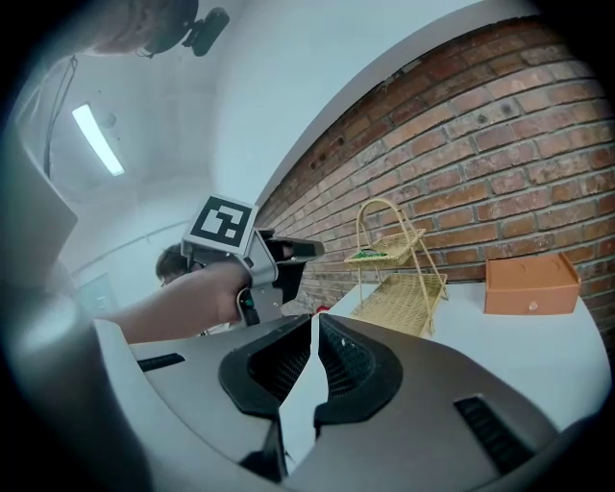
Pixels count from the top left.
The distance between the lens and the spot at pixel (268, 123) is 57 centimeters.
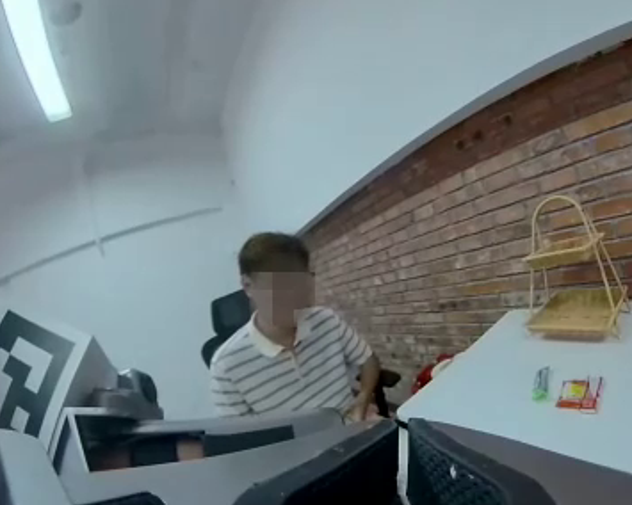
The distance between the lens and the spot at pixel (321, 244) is 194 centimeters.
